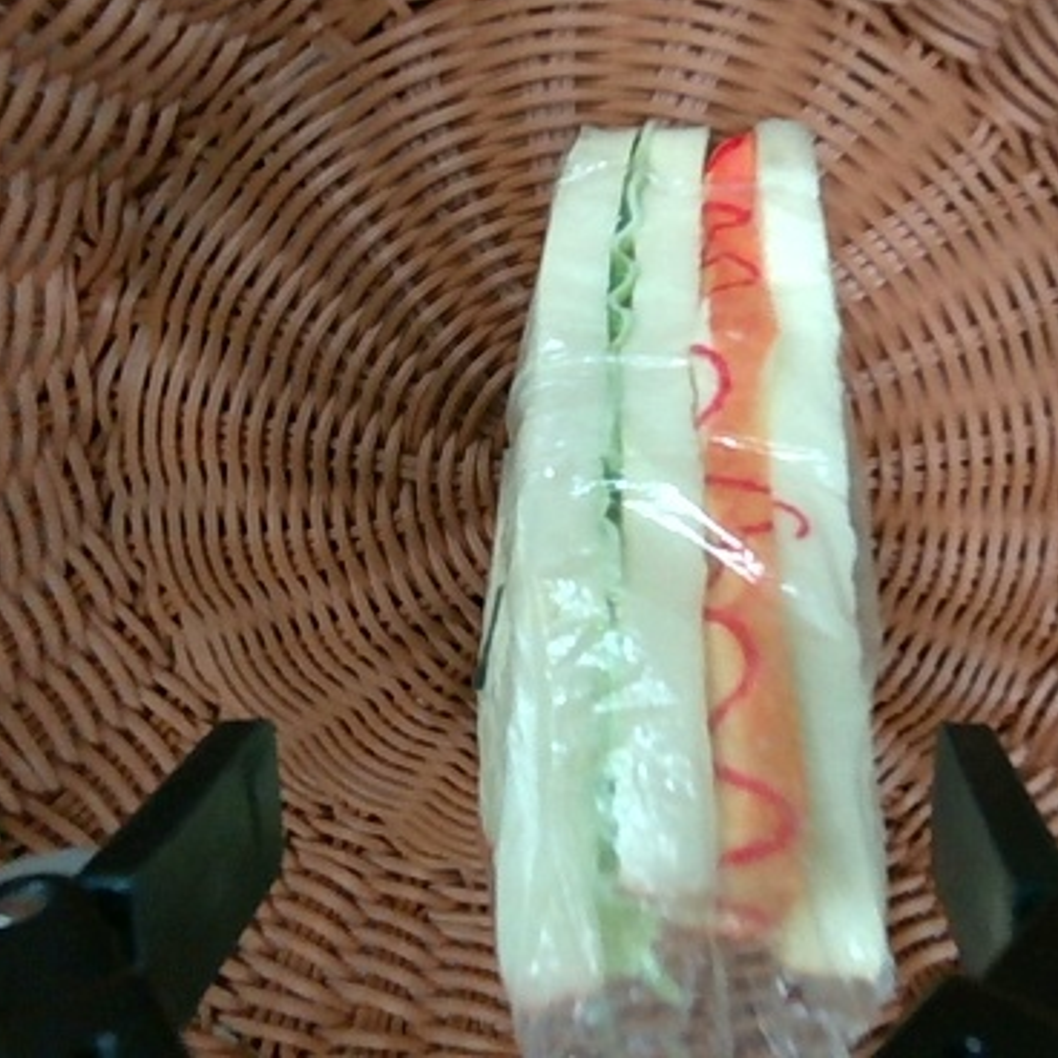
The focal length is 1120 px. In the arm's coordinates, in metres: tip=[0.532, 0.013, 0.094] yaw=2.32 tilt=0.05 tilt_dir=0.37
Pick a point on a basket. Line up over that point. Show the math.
Basket: pixel (202, 107)
Where the gripper would land: (615, 740)
Offset right in the picture ≈ -0.088 m
Offset up in the picture ≈ 0.094 m
Picture right, in the arm's axes = (cos(yaw), sin(yaw)) = (cos(2.32), sin(2.32)) = (-0.681, 0.732)
Picture up, in the arm's axes = (-sin(yaw), cos(yaw)) = (-0.732, -0.681)
Move = offset right · picture right + offset up · picture up = -0.088 · (-0.681, 0.732) + 0.094 · (-0.732, -0.681) = (-0.009, -0.128) m
New position = tip + move = (0.532, 0.013) + (-0.009, -0.128) = (0.523, -0.115) m
Distance to move = √((-0.009)² + (-0.128)²) = 0.128 m
Lined up before moving (within 0.02 m)? 0.128 ≥ 0.02, so no
